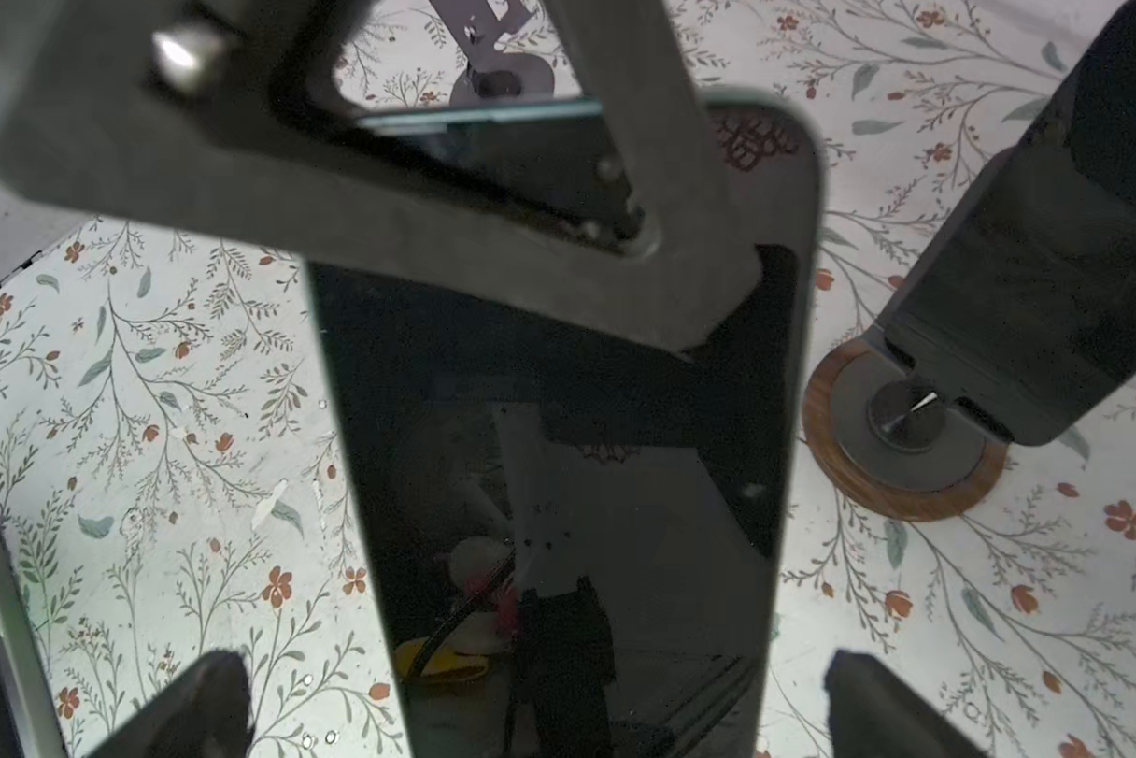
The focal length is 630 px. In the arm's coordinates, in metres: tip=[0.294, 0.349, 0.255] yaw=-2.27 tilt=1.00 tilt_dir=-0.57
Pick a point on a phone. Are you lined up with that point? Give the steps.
Phone: at (573, 515)
Where the gripper would land if it went straight down: (562, 693)
Gap right in the picture ≈ 0.007 m
Gap up in the picture ≈ 0.024 m
Picture right, in the arm's axes = (cos(yaw), sin(yaw)) = (cos(-2.27), sin(-2.27)) = (-0.644, -0.765)
Picture up, in the arm's axes = (-sin(yaw), cos(yaw)) = (0.765, -0.644)
Move = gap right * picture right + gap up * picture up = 0.007 * (-0.644, -0.765) + 0.024 * (0.765, -0.644) = (0.014, -0.021) m
New position = tip + move = (0.294, 0.349) + (0.014, -0.021) = (0.308, 0.328) m
Length of the move = sqrt(0.014^2 + (-0.021)^2) = 0.025 m
Lined up (within 0.02 m)? 0.025 >= 0.02, so no
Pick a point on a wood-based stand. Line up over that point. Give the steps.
Wood-based stand: at (901, 458)
Where the gripper would land if it went straight down: (562, 693)
Gap right in the picture ≈ 0.138 m
Gap up in the picture ≈ 0.097 m
Picture right, in the arm's axes = (cos(yaw), sin(yaw)) = (cos(-2.27), sin(-2.27)) = (-0.644, -0.765)
Picture up, in the arm's axes = (-sin(yaw), cos(yaw)) = (0.765, -0.644)
Move = gap right * picture right + gap up * picture up = 0.138 * (-0.644, -0.765) + 0.097 * (0.765, -0.644) = (-0.015, -0.168) m
New position = tip + move = (0.294, 0.349) + (-0.015, -0.168) = (0.279, 0.181) m
Length of the move = sqrt((-0.015)^2 + (-0.168)^2) = 0.169 m
Lined up before the move (within 0.02 m)? 0.169 >= 0.02, so no
